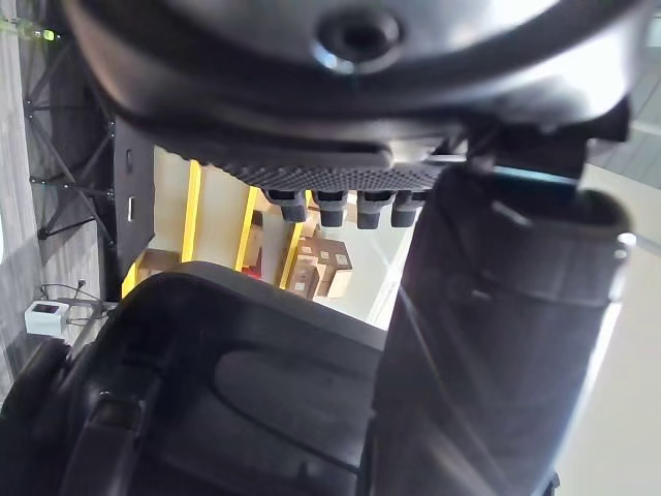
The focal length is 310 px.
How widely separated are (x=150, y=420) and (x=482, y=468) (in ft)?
0.383

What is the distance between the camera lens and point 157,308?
0.148 meters

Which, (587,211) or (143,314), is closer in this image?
(587,211)

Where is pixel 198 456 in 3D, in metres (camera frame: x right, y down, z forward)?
(-0.057, 0.075, 0.123)

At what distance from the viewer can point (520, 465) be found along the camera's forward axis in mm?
51

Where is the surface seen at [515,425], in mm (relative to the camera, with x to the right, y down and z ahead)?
(27, 25, 50)

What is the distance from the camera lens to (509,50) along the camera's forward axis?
4.0 centimetres

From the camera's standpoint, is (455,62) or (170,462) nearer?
(455,62)

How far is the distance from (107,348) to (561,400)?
0.157 metres

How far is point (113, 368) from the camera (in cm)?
12.6

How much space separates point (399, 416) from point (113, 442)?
82 mm

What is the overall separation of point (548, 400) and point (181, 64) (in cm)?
7.2

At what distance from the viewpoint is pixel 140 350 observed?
136 millimetres

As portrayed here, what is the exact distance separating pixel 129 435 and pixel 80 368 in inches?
2.22

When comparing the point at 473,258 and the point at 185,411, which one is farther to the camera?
the point at 185,411

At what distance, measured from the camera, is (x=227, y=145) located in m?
0.055

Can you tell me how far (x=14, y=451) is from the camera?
10.5 cm

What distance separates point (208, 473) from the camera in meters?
0.122

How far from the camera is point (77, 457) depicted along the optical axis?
86 mm

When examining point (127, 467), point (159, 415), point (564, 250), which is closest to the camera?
point (564, 250)

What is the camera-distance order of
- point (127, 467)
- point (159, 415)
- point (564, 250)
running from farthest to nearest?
point (159, 415) → point (127, 467) → point (564, 250)

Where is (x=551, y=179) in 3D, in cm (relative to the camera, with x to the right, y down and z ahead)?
(3.0, -1.2, 4.5)

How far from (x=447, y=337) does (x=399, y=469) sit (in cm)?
3.3
